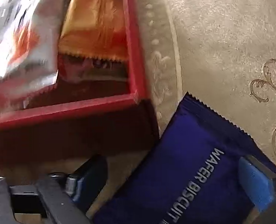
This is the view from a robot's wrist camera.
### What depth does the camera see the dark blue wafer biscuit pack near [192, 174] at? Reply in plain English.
Relative to the camera, the dark blue wafer biscuit pack near [192, 174] sits at a depth of 14.5 cm.

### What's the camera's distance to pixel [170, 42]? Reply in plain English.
The camera sees pixel [170, 42] at a depth of 20.1 cm.

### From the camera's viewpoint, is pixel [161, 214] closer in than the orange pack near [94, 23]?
Yep

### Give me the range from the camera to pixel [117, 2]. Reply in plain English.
Pixel [117, 2] has a depth from the camera of 18.0 cm.

